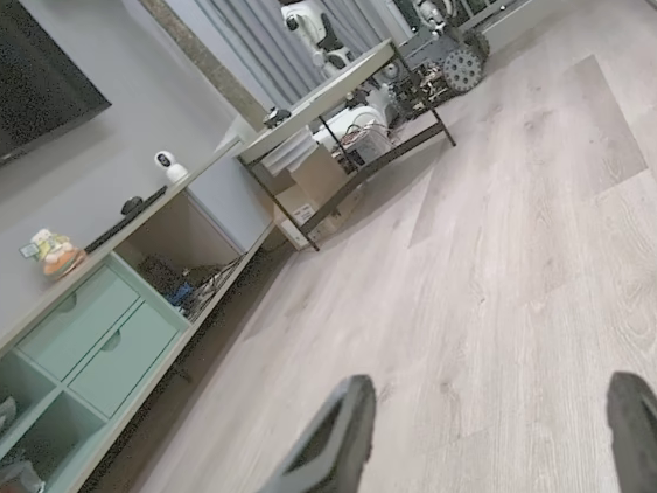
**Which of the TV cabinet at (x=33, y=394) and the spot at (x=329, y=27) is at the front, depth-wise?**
TV cabinet at (x=33, y=394)

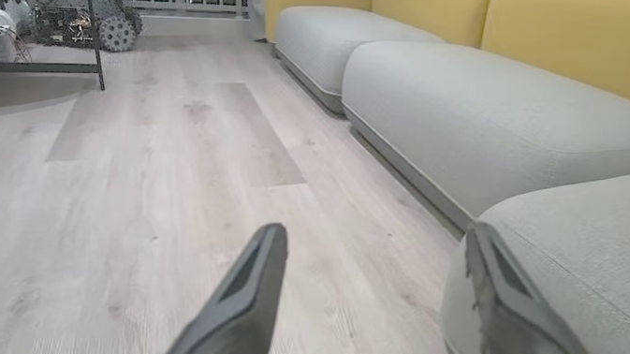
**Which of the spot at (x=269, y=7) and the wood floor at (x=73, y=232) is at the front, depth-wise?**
wood floor at (x=73, y=232)

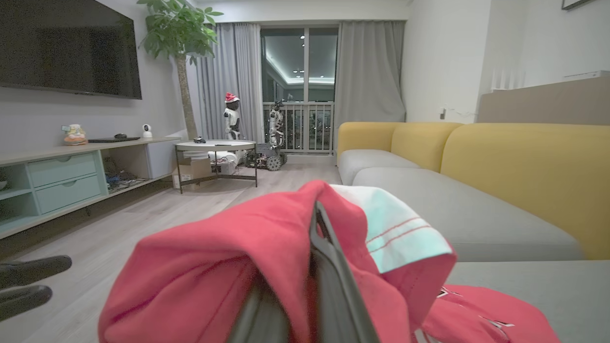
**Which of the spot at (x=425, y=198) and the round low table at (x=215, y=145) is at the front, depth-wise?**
spot at (x=425, y=198)

